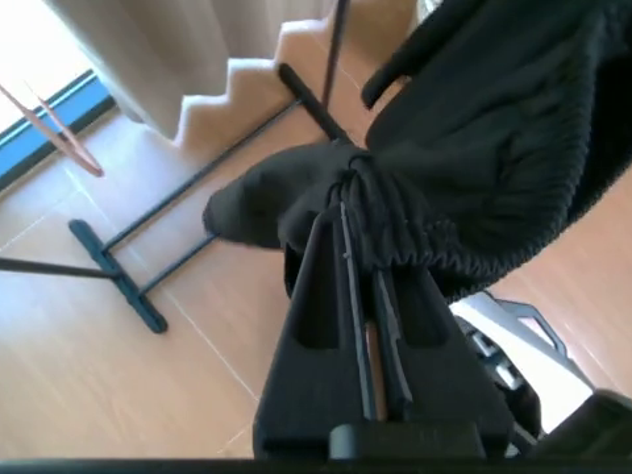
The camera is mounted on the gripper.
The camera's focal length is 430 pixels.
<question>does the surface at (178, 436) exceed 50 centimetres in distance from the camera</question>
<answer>yes</answer>
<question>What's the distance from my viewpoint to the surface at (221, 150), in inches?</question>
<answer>~51.7 inches</answer>
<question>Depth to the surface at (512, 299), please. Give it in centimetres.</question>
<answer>~129.1 centimetres</answer>
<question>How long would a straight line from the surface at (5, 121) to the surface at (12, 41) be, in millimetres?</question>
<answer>~275 millimetres</answer>
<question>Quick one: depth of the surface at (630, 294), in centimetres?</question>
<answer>~131.3 centimetres</answer>
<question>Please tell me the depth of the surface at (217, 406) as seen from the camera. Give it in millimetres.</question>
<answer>~1239 millimetres</answer>
